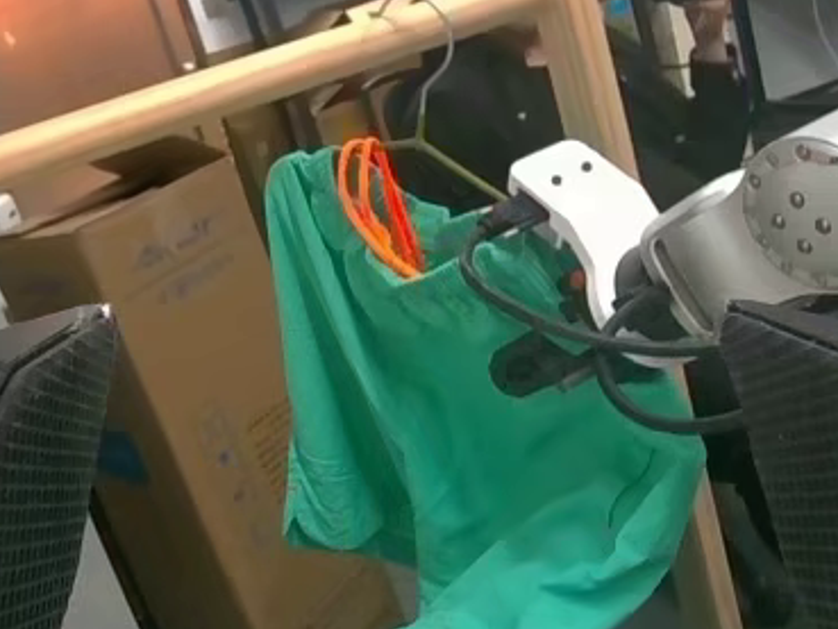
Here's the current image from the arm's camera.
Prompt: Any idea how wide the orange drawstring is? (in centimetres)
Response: Probably around 3.2 cm.

